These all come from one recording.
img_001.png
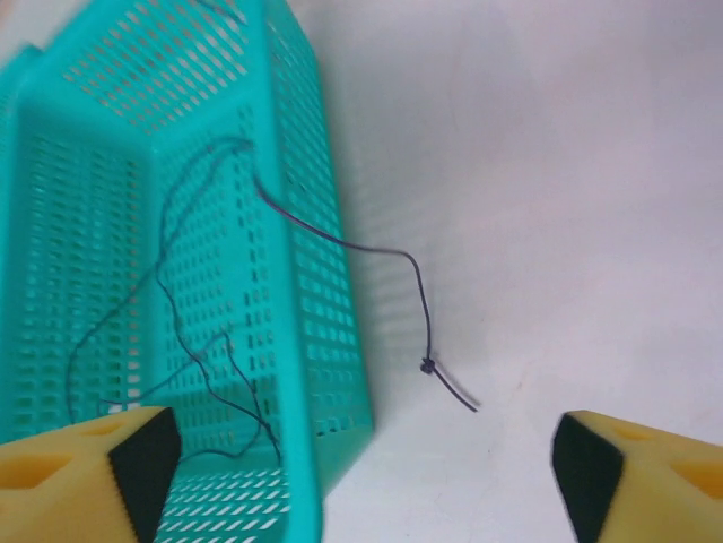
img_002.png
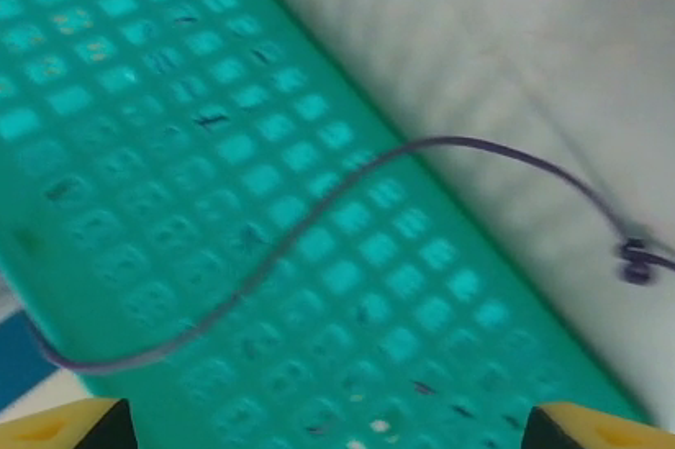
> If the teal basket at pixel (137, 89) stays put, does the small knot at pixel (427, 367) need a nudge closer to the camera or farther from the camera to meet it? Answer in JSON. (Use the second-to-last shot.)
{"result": "farther"}
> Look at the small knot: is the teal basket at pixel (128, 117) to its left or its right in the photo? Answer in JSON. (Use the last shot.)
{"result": "left"}
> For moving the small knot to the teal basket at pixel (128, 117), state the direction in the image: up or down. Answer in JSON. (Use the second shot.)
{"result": "up"}
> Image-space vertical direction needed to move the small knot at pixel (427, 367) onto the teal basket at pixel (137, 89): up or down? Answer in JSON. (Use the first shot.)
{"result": "up"}
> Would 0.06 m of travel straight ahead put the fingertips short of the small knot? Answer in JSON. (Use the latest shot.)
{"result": false}
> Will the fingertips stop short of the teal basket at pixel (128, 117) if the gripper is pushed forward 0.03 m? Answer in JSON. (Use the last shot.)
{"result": true}
